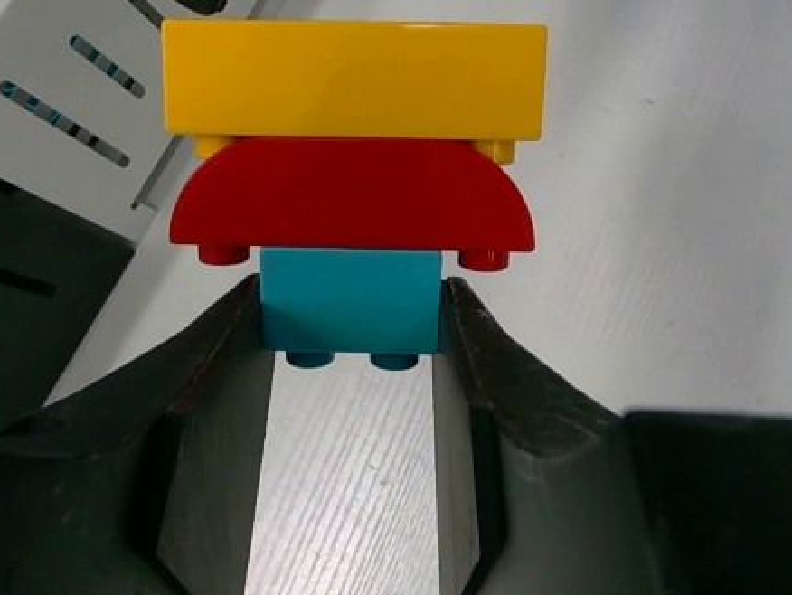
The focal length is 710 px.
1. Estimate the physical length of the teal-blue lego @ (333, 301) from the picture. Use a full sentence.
The true length of the teal-blue lego @ (333, 301), not its pixel size, is 0.031 m.
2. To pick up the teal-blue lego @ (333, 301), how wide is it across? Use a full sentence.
The width of the teal-blue lego @ (333, 301) is 0.018 m.
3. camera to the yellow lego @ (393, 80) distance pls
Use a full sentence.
The distance from the camera to the yellow lego @ (393, 80) is 0.115 m.
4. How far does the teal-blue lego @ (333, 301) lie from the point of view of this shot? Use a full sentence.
The photo places the teal-blue lego @ (333, 301) at a depth of 0.126 m.
